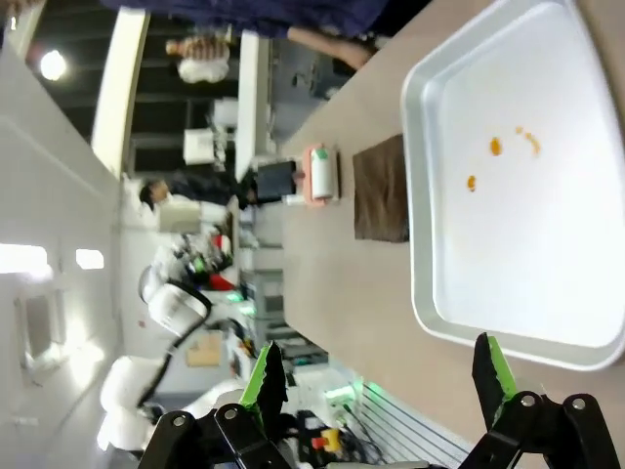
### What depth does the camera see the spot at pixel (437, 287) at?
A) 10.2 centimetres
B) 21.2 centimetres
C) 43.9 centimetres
C) 43.9 centimetres

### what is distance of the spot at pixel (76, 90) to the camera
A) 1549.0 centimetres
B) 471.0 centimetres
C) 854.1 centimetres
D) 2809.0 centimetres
B) 471.0 centimetres

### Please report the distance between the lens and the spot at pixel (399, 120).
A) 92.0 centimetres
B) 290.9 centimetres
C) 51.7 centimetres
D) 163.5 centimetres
C) 51.7 centimetres

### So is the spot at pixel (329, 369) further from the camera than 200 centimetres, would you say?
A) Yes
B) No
B) No

